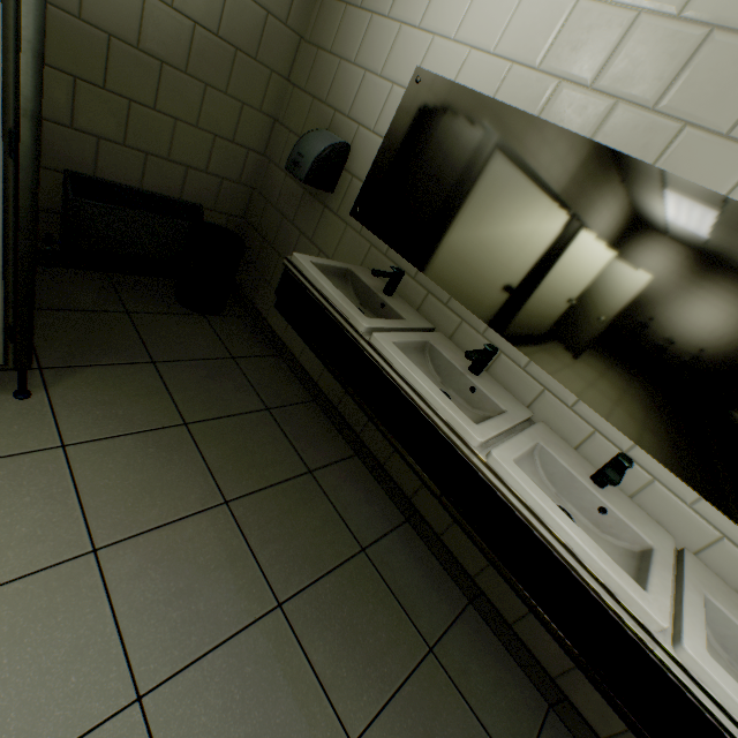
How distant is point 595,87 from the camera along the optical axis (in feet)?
4.63

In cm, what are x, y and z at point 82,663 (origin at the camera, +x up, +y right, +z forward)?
(-88, -85, 110)

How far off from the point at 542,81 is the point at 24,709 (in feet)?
8.92

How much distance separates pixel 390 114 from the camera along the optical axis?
203 centimetres

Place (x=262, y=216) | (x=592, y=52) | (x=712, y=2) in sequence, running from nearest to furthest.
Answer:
(x=712, y=2), (x=592, y=52), (x=262, y=216)

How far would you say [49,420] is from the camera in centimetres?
161

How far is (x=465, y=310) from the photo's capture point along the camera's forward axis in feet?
5.99

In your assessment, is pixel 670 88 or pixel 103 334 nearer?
pixel 670 88

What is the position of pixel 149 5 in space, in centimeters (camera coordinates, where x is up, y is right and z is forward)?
(187, -113, 190)

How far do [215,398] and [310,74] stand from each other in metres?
2.17

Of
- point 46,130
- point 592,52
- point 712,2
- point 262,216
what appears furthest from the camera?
point 262,216

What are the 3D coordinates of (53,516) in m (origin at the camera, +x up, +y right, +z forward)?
(-0.54, -1.15, 1.35)

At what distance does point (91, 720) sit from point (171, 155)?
278 centimetres

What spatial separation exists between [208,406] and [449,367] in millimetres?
1363

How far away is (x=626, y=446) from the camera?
1.43 metres

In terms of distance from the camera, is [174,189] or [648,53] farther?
[174,189]

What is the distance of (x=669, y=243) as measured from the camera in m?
1.30

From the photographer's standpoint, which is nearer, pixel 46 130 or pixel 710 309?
pixel 710 309

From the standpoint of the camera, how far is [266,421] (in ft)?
7.29

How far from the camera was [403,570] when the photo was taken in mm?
1868

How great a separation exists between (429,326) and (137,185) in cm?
212

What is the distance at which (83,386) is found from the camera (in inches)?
71.6

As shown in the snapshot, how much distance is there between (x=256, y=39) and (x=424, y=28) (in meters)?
1.10
